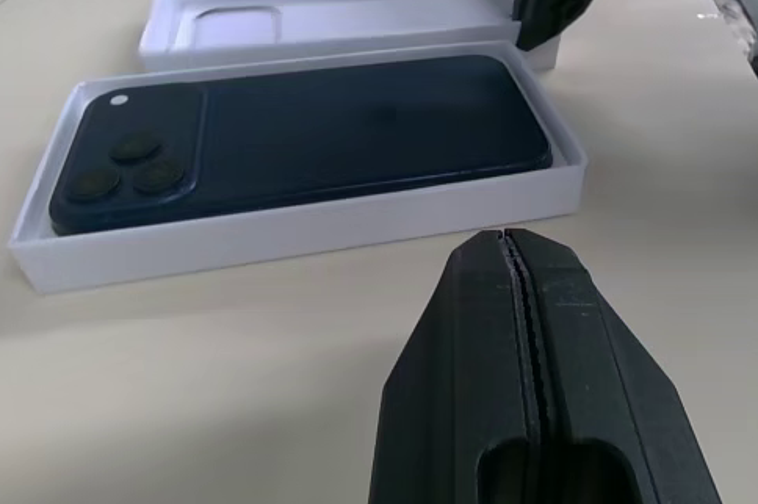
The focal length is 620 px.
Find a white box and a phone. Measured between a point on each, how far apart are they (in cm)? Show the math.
White box: pixel (58, 263), depth ~ 17.5 cm
Phone: pixel (173, 151), depth ~ 20.1 cm
Gap across the image ~ 4.0 cm
Depth gap = 20.1 - 17.5 = 2.6 cm
Total distance = sqrt(gap across the image**2 + depth gap**2) = sqrt(4.0**2 + 2.6**2) = 4.8 cm
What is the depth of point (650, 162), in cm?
23.5
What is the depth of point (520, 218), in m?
0.21
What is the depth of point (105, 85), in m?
0.23
